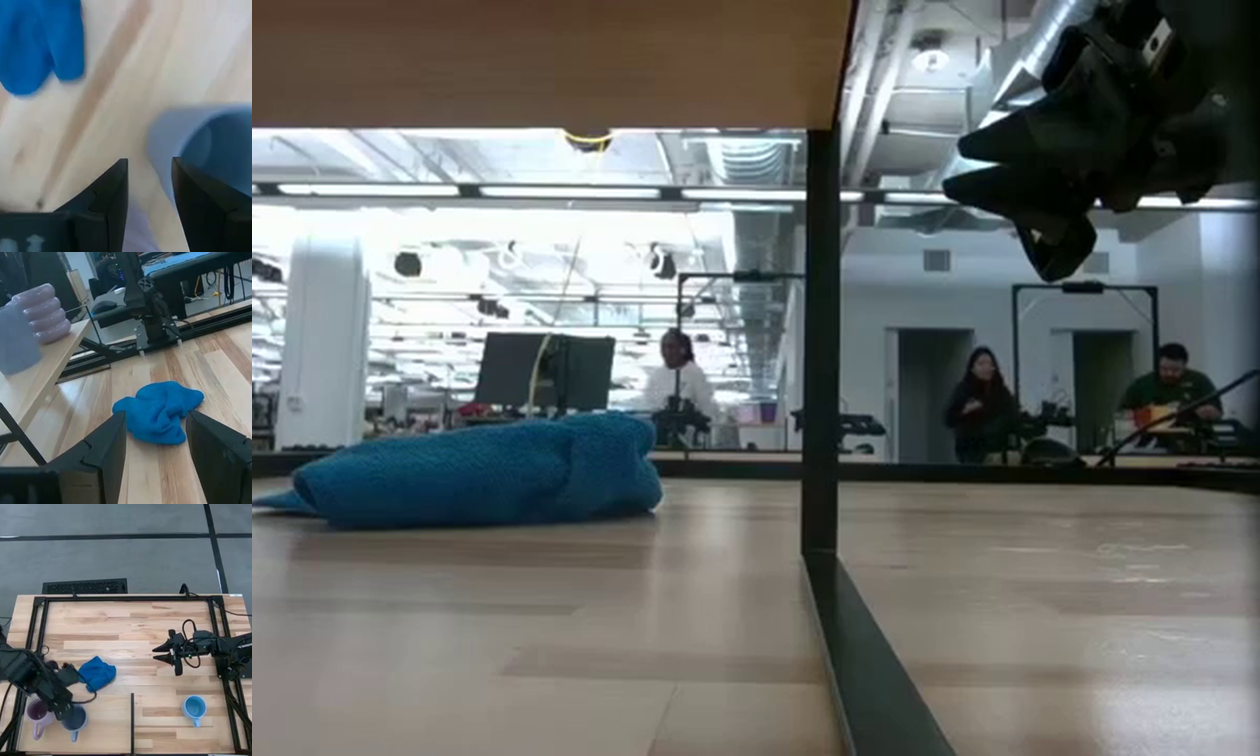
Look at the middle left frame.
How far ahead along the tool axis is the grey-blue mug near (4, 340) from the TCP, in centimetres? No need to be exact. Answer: 25 centimetres.
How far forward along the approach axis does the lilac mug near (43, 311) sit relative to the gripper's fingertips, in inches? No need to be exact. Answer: 14 inches.
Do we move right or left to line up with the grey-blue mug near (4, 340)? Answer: Left.
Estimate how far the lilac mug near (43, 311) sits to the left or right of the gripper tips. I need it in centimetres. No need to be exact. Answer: Left 19 centimetres.
